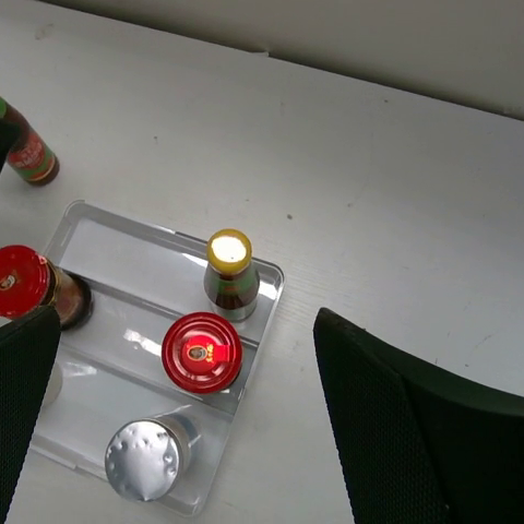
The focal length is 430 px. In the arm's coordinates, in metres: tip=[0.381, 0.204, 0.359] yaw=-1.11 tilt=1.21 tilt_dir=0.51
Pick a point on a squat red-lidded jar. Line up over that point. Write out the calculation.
Squat red-lidded jar: at (201, 346)
Going straight down, the gripper lands at: (224, 368)
Gap right in the image ≈ -0.018 m
Gap up in the image ≈ 0.018 m
Image right, in the arm's axes = (cos(yaw), sin(yaw)) = (cos(-1.11), sin(-1.11)) = (0.445, -0.896)
Image up, in the arm's axes = (-sin(yaw), cos(yaw)) = (0.896, 0.445)
Move = gap right × image right + gap up × image up = -0.018 × (0.445, -0.896) + 0.018 × (0.896, 0.445) = (0.008, 0.024) m
New position = tip + move = (0.381, 0.204) + (0.008, 0.024) = (0.389, 0.228) m
Distance to move = √(0.008² + 0.024²) = 0.025 m
Lined up before the move (within 0.02 m)? 0.025 ≥ 0.02, so no
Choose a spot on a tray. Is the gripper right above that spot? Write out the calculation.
Tray: at (143, 270)
Going straight down, the gripper lands at: (224, 368)
Gap right in the image ≈ -0.103 m
Gap up in the image ≈ 0.127 m
Image right, in the arm's axes = (cos(yaw), sin(yaw)) = (cos(-1.11), sin(-1.11)) = (0.445, -0.896)
Image up, in the arm's axes = (-sin(yaw), cos(yaw)) = (0.896, 0.445)
Move = gap right × image right + gap up × image up = -0.103 × (0.445, -0.896) + 0.127 × (0.896, 0.445) = (0.068, 0.149) m
New position = tip + move = (0.381, 0.204) + (0.068, 0.149) = (0.449, 0.353) m
Distance to move = √(0.068² + 0.149²) = 0.164 m
Lined up (within 0.02 m)? 0.164 ≥ 0.02, so no
